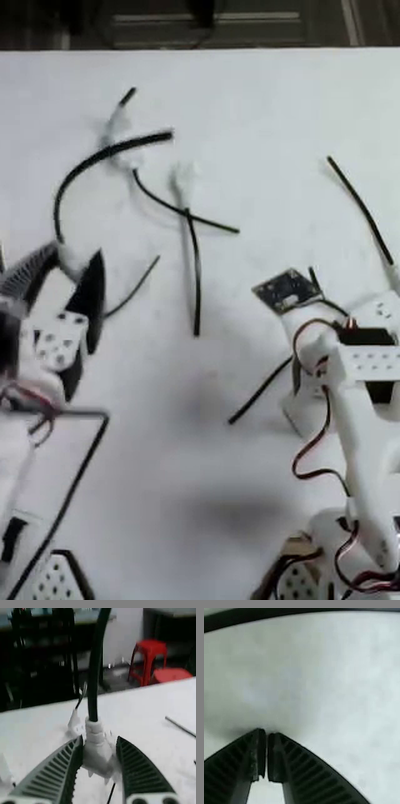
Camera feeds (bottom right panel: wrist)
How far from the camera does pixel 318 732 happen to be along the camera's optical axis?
0.12 meters

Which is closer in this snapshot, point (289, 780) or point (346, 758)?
point (289, 780)

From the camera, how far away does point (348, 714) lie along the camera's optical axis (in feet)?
0.38

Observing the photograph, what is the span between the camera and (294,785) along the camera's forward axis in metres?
0.10

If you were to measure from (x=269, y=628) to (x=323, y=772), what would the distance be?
0.05 metres

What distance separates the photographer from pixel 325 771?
0.10 meters

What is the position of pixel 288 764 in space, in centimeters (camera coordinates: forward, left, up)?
(10.4, 0.4, -1.9)

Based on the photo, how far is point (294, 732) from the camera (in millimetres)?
120

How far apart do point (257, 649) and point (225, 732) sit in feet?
0.12

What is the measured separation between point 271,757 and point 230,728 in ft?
0.06

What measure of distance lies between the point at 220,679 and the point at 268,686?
0.055 ft

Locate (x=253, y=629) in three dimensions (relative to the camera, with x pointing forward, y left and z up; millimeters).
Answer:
(101, 15, 24)

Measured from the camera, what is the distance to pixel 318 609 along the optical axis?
9.6 centimetres

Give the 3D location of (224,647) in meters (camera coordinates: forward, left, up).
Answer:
(0.104, 0.025, 0.019)

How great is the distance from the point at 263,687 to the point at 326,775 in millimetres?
36

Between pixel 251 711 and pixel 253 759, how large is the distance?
0.057 ft

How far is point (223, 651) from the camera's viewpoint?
0.10 metres

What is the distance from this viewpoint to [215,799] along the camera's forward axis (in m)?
0.09

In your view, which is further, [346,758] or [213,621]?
[346,758]

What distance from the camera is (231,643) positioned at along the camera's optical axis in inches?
4.05
